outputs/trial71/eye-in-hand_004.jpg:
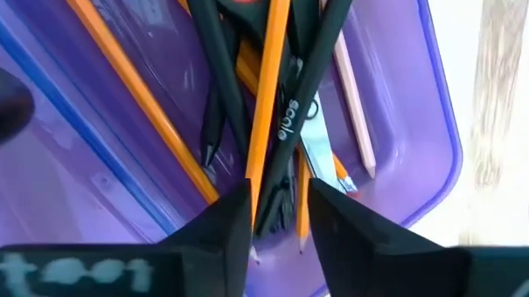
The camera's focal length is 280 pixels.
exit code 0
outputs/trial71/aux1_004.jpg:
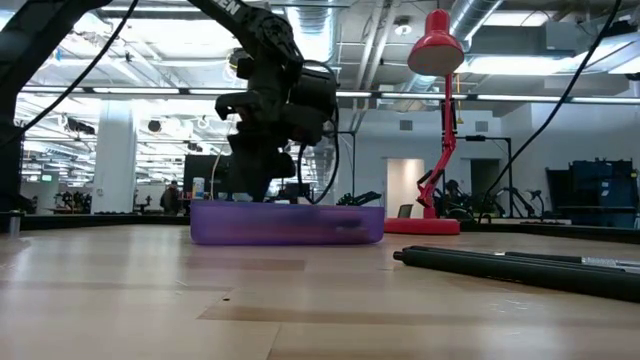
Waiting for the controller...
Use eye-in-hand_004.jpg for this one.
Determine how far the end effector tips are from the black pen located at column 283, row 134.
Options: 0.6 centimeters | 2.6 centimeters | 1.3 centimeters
2.6 centimeters
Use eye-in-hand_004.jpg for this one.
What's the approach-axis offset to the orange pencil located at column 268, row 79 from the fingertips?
1.3 centimeters
